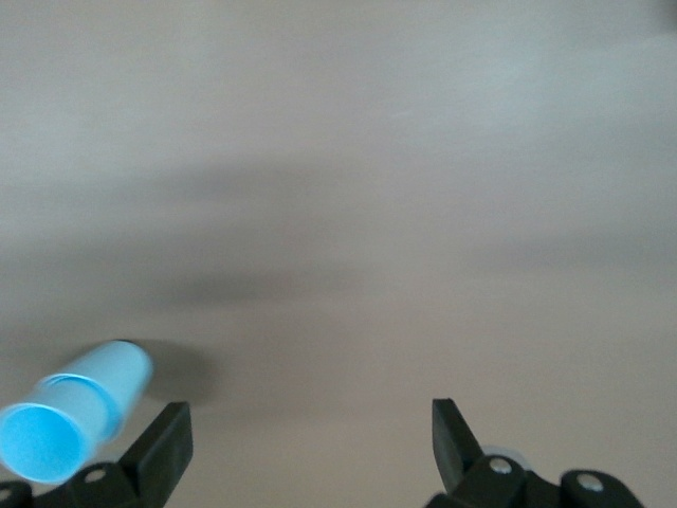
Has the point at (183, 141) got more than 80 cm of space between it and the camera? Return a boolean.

false

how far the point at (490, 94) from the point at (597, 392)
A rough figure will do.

about 33 cm

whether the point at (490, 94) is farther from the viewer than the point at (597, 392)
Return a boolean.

false

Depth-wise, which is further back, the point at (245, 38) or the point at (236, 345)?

the point at (236, 345)

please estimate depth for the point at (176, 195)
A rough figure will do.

about 40 cm

